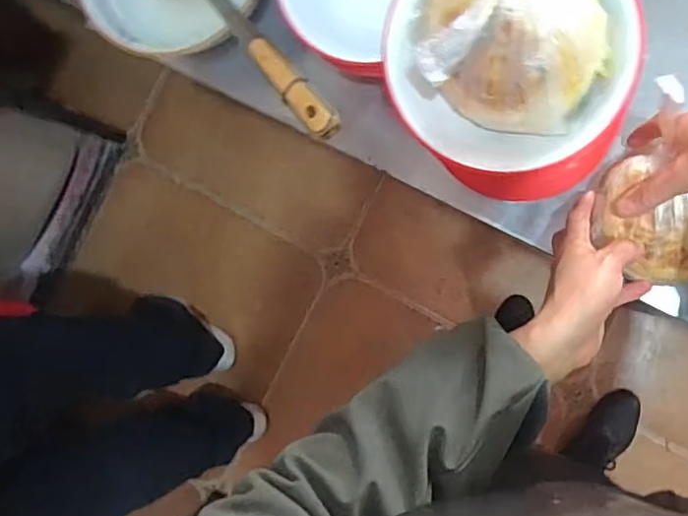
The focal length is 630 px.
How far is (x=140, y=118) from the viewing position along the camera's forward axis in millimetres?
1668

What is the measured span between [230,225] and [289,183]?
0.173m

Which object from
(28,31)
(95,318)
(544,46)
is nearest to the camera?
(544,46)

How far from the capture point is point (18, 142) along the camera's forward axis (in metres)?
1.543

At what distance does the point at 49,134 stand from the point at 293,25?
121.4 centimetres

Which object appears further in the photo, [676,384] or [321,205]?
[321,205]

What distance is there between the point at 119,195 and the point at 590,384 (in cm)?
121.5

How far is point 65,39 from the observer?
1.746 metres

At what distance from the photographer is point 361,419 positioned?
394mm

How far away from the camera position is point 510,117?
396mm

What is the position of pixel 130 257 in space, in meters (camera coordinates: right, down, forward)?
(-0.493, -0.001, 1.624)

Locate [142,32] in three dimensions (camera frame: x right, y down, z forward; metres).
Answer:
(-0.188, -0.218, 0.654)

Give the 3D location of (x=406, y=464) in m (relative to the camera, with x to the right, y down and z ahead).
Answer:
(0.039, 0.123, 0.379)

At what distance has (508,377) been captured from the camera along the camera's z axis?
0.391 m

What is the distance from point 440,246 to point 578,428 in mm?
493

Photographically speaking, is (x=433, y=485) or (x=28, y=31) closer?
(x=433, y=485)

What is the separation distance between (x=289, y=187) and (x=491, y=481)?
116.5 centimetres

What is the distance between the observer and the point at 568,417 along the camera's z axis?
1.279 metres

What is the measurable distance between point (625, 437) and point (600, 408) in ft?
0.251

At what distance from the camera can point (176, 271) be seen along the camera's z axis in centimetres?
158.1

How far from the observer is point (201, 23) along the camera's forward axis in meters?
0.669

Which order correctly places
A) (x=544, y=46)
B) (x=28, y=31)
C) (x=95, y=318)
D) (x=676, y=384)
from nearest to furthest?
(x=544, y=46) < (x=676, y=384) < (x=95, y=318) < (x=28, y=31)

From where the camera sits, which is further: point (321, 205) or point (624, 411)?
point (321, 205)
